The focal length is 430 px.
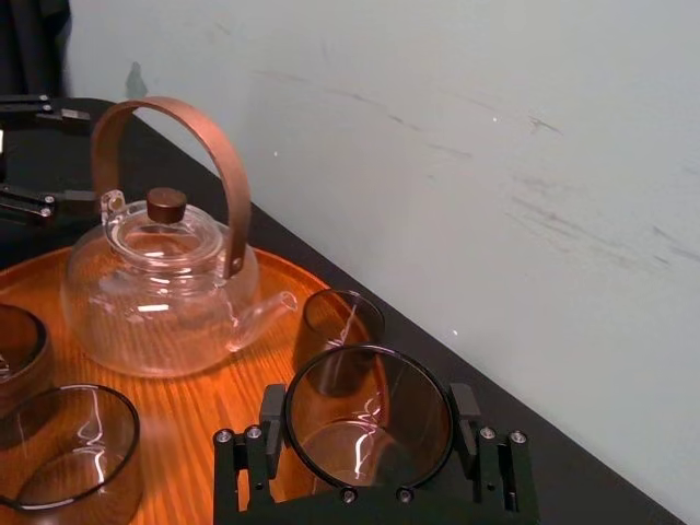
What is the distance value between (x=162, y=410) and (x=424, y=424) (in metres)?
0.203

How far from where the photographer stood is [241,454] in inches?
5.88

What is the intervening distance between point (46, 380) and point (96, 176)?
14.2 centimetres

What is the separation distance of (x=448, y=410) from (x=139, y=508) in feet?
0.640

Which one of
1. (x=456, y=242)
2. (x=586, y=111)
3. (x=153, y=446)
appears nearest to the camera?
(x=153, y=446)

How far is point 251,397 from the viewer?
1.066 feet

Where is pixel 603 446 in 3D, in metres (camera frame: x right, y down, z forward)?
(0.215, 0.152, 0.365)

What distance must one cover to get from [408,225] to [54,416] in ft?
1.060

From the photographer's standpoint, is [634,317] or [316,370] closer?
[316,370]

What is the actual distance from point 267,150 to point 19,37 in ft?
2.043

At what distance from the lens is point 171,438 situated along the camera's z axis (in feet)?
0.931

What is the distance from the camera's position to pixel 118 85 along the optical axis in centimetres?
75.9

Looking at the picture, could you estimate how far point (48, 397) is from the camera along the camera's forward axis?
0.732ft

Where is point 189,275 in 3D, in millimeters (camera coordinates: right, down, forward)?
(-111, 4, 294)

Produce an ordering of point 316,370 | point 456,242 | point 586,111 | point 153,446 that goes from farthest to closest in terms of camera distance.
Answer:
point 456,242 → point 586,111 → point 153,446 → point 316,370

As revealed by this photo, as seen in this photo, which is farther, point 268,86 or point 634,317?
point 268,86

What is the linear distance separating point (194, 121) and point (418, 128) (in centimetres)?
21.4

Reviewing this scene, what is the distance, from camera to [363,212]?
46.9 cm

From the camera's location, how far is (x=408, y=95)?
392 mm

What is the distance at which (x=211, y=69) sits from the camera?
570 mm

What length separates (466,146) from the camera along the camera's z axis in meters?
0.370

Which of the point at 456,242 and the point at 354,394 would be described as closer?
the point at 354,394

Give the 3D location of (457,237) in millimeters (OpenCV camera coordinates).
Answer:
(98, -29, 401)
